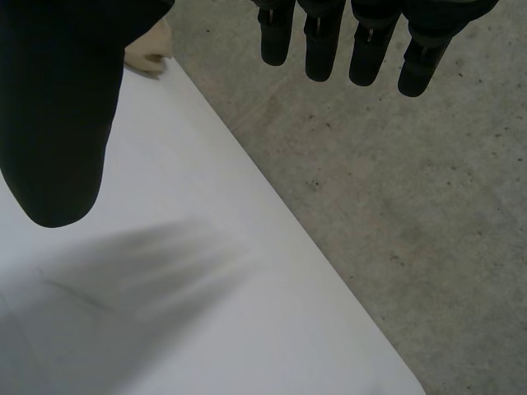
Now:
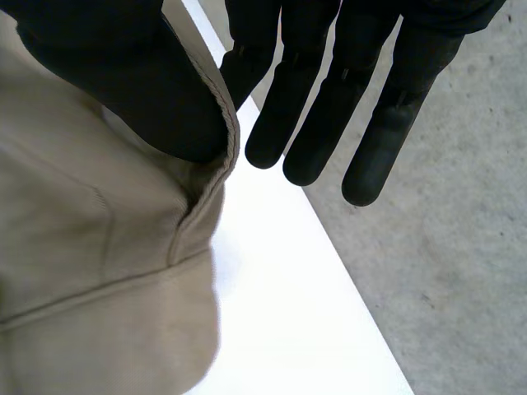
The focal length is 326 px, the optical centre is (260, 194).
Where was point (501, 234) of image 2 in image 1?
[448, 183]
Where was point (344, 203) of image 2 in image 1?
[307, 182]
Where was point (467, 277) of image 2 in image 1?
[427, 229]
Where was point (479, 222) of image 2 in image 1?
[429, 176]
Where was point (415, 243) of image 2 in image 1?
[377, 207]
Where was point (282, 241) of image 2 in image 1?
[257, 214]
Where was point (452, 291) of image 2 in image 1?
[417, 245]
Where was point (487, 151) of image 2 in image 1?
[424, 112]
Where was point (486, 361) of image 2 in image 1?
[456, 304]
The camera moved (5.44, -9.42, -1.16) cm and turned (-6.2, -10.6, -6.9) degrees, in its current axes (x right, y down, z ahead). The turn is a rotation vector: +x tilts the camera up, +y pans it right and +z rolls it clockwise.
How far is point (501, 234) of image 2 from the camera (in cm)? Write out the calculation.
Same point in image 1: (448, 183)
Lens distortion: small
With the camera's turn undone = (448, 183) rotated by (6.2, 10.6, 6.9) degrees = (543, 173)
Shift in y = 173 - 234 = -61 px
Pixels from centre = 173 - 194 = -21 px
Depth = (focal length · move down - pixels from centre · move ahead) / shift = (326 · (-9.42) - (-21) · (-1.16)) / (-61) = (-3070.92 - 24.36) / (-61) = -3095.28 / (-61) = 50.7 cm
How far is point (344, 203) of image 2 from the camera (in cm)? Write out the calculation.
Same point in image 1: (307, 182)
Lens distortion: small
With the camera's turn undone = (307, 182) rotated by (6.2, 10.6, 6.9) degrees = (375, 155)
Shift in y = 155 - 203 = -48 px
Pixels from centre = 155 - 194 = -39 px
Depth = (focal length · move down - pixels from centre · move ahead) / shift = (326 · (-9.42) - (-39) · (-1.16)) / (-48) = (-3070.92 - 45.24) / (-48) = -3116.16 / (-48) = 64.9 cm
